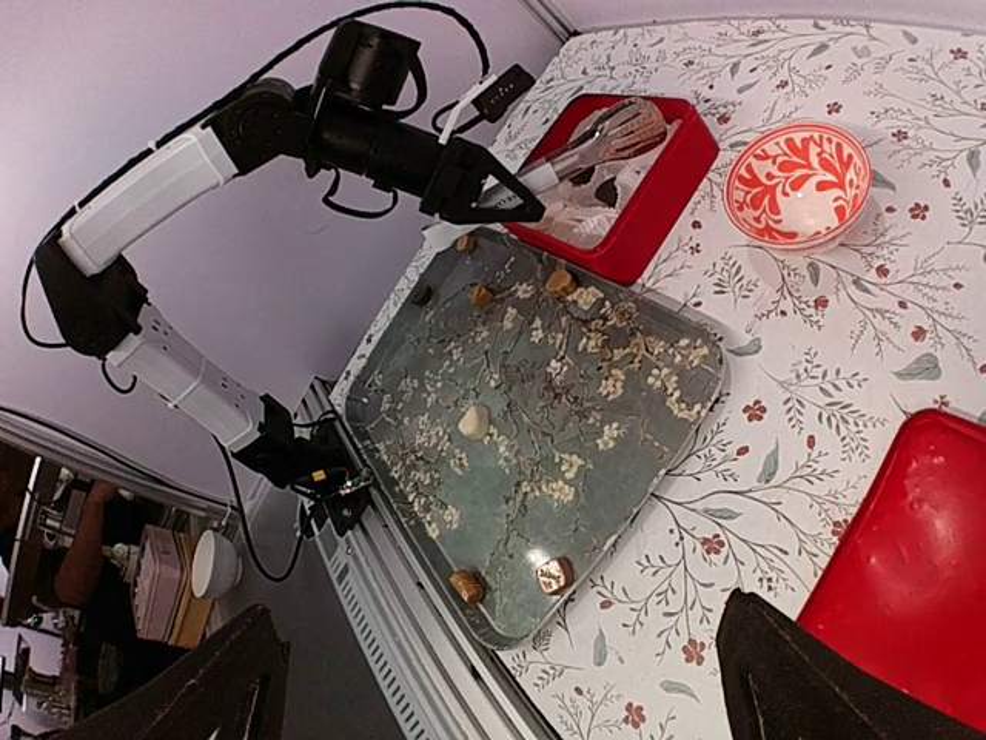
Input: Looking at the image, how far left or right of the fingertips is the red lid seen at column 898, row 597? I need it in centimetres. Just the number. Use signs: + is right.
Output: +22.9
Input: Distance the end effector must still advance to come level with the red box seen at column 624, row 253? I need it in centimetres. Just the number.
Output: 37.3
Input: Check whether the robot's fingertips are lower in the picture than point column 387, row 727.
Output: no
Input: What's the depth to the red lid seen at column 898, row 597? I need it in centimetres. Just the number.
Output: 21.9
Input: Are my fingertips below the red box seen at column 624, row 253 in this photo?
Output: yes
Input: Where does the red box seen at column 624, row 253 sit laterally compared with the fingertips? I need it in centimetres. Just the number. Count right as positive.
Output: +11.1
